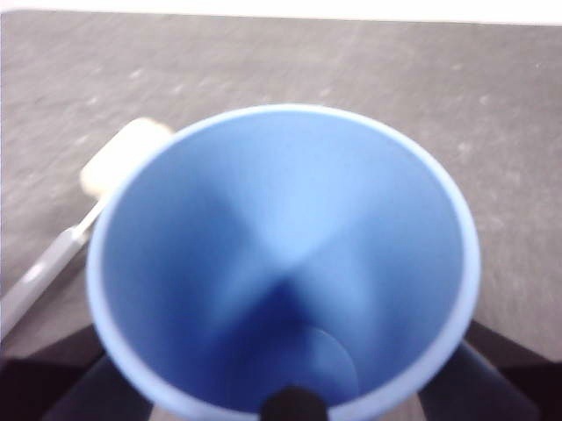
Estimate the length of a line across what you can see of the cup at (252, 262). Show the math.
Physical size ~ 7.2 cm
Edges: (87, 262), (479, 262)
Size in pixels = 479 - 87 = 392 px
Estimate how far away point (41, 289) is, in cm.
27.6
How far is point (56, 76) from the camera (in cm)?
53.3
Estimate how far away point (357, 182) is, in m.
0.11
